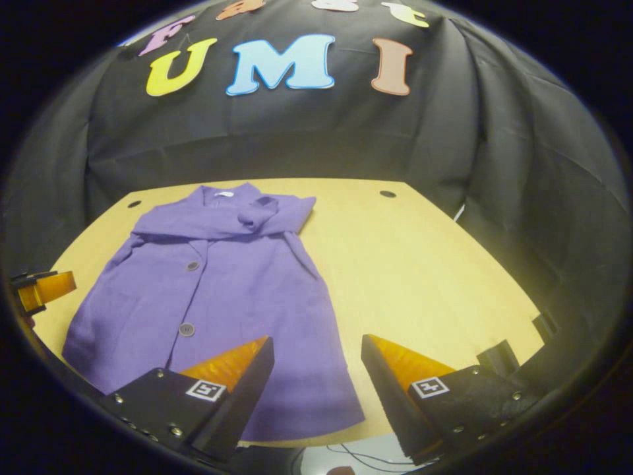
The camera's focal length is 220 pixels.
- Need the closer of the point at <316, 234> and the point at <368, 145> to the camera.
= point at <316, 234>
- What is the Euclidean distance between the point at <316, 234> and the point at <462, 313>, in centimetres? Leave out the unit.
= 29.8
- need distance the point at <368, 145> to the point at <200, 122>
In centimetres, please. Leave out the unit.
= 56.7
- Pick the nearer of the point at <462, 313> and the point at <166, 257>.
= point at <462, 313>
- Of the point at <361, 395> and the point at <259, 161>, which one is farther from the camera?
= point at <259, 161>
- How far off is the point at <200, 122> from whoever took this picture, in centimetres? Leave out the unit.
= 51.8
